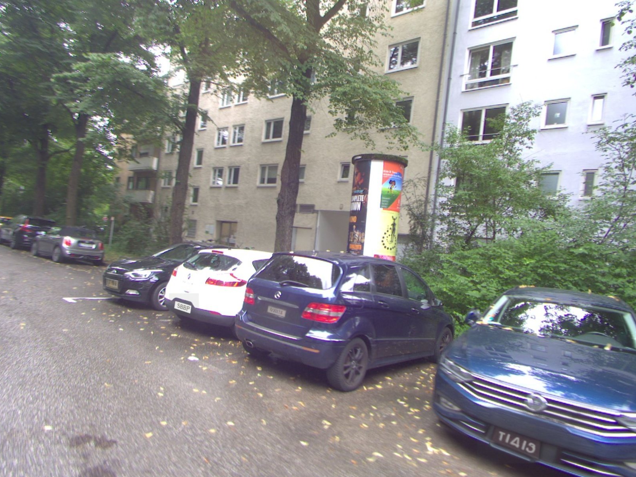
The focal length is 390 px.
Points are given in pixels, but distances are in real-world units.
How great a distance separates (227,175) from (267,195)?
4.43 m

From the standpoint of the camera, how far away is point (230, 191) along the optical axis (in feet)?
88.4

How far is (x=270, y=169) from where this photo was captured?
2515cm

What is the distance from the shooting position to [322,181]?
2203cm

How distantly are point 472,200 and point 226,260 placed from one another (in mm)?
6114

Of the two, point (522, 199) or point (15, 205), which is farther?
point (15, 205)

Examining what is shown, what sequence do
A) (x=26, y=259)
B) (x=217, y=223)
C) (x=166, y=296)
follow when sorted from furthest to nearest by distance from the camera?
(x=217, y=223) → (x=26, y=259) → (x=166, y=296)

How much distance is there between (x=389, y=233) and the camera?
34.0ft

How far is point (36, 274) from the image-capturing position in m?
10.7

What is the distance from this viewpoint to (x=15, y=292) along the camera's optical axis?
25.0 ft

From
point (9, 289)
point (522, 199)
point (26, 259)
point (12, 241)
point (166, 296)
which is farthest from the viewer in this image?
point (12, 241)

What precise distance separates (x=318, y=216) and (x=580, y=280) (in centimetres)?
1557

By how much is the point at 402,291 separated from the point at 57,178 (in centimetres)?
3455

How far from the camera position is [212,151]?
28.6 meters

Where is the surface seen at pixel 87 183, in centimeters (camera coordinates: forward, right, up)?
(3437, -2061, 471)

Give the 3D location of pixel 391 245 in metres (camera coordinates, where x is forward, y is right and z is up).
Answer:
(10.42, 1.92, -0.18)

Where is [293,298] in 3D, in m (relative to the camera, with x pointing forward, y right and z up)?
(4.57, -0.29, -0.67)

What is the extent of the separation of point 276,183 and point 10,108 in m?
16.9

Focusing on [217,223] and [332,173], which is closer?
[332,173]

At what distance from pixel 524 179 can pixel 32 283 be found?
12340 millimetres

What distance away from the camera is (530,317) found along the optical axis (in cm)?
533

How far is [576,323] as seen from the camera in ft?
16.9

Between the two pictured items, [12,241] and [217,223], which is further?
[217,223]
